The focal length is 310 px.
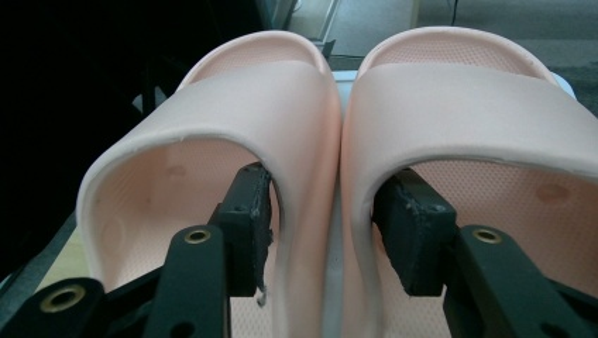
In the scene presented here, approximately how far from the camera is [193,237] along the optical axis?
70mm

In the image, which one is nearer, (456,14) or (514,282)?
(514,282)

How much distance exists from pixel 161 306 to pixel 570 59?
164.1 cm

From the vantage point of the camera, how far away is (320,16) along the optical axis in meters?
1.463

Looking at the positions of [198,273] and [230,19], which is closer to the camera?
[198,273]

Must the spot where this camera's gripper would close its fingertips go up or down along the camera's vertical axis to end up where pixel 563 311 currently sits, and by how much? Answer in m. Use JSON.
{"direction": "down", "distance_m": 0.017}

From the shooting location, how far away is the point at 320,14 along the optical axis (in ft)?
4.830

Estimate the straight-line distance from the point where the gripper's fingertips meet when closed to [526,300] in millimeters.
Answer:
69

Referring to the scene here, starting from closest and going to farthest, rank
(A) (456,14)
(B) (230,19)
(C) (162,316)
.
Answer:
(C) (162,316), (B) (230,19), (A) (456,14)

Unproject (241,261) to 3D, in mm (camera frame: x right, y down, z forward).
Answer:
(-14, 23, 76)

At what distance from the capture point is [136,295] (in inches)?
2.53

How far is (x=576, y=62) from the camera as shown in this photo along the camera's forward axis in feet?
3.873

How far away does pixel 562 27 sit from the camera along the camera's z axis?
4.254 feet

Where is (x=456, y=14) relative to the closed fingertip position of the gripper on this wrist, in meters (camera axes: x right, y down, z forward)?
(0.753, -0.751, 1.356)

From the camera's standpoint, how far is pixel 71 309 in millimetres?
54

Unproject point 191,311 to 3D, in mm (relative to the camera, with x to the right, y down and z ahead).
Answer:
(-18, 24, 51)

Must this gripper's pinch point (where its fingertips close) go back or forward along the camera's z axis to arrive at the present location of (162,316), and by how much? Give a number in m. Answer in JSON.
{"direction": "back", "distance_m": 0.062}

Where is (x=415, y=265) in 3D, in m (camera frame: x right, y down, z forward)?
(0.028, 0.023, 0.074)

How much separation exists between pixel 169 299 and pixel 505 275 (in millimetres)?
62

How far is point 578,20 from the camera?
1.301m

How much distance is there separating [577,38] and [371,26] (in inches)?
32.56

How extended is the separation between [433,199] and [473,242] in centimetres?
1.3

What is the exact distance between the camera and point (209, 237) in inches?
2.72

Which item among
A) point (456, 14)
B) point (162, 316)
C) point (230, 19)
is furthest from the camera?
point (456, 14)

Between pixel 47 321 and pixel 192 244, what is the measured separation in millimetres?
26
